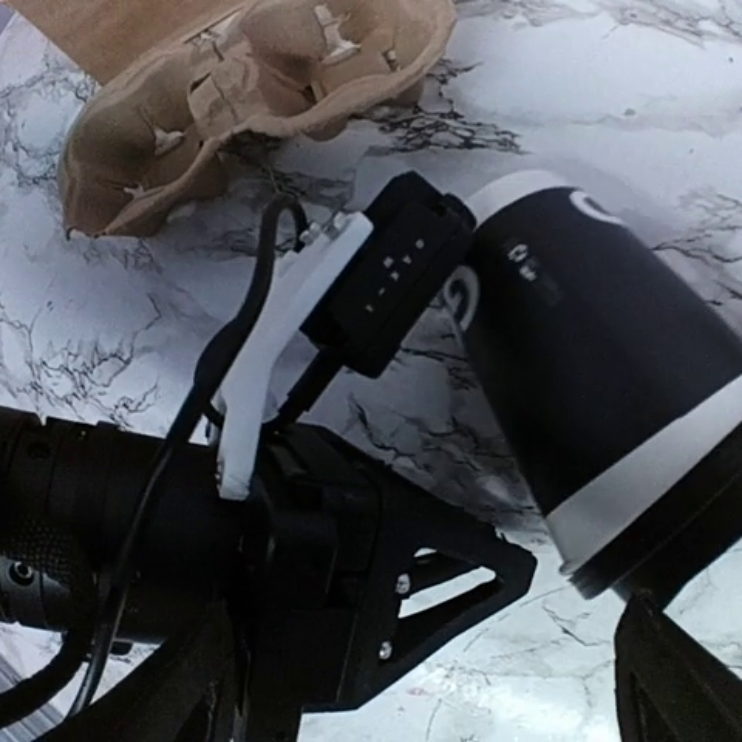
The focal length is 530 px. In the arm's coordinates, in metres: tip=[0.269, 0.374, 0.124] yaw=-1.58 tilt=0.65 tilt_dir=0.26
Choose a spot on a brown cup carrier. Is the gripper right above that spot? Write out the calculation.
Brown cup carrier: at (289, 68)
Going straight down, the gripper lands at: (479, 544)
Error right in the image ≈ -0.087 m
Error up in the image ≈ 0.229 m
Image right, in the arm's axes = (cos(yaw), sin(yaw)) = (cos(-1.58), sin(-1.58)) = (-0.009, -1.000)
Image up, in the arm's axes = (-sin(yaw), cos(yaw)) = (1.000, -0.009)
Move = error right · image right + error up · image up = -0.087 · (-0.009, -1.000) + 0.229 · (1.000, -0.009) = (0.230, 0.085) m
Target = tip + move = (0.269, 0.374) + (0.230, 0.085) = (0.499, 0.459) m
Distance to move = √(0.230² + 0.085²) = 0.245 m
Lined up (within 0.02 m)? 0.245 ≥ 0.02, so no
